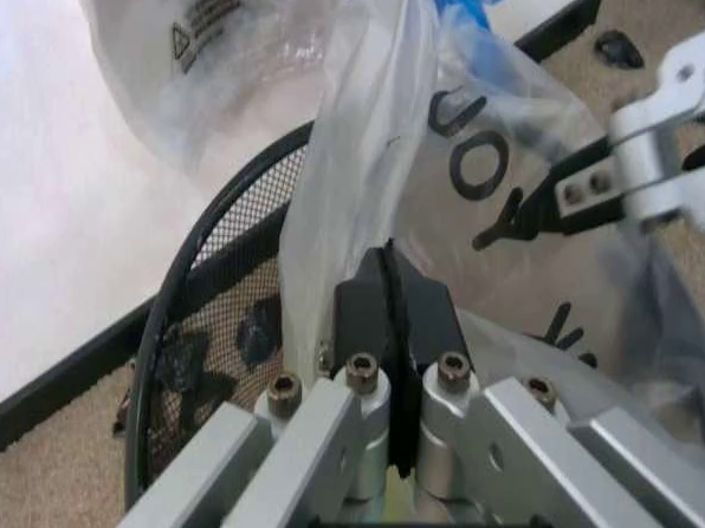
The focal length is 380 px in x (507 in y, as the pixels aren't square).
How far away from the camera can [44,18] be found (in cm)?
27.4

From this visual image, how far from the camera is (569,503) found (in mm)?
61

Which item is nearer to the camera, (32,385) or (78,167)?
(78,167)

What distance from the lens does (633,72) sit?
0.579 meters

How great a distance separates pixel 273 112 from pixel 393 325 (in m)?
0.342

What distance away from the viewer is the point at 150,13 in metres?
0.275

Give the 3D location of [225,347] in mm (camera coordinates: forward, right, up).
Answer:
(471, -156, -78)

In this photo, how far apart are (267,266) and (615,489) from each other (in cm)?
47.8

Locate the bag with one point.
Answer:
(364, 162)

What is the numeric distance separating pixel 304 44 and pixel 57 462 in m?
0.447

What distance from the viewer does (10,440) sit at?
17.65 inches

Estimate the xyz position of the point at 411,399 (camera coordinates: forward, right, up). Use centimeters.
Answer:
(9.6, 1.5, -2.6)

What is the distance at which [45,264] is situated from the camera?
36.6 centimetres

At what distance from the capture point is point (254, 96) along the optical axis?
381mm

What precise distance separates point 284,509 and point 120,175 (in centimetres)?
37.6

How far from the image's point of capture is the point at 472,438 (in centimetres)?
8.3

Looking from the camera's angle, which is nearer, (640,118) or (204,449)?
(204,449)

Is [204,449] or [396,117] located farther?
[396,117]
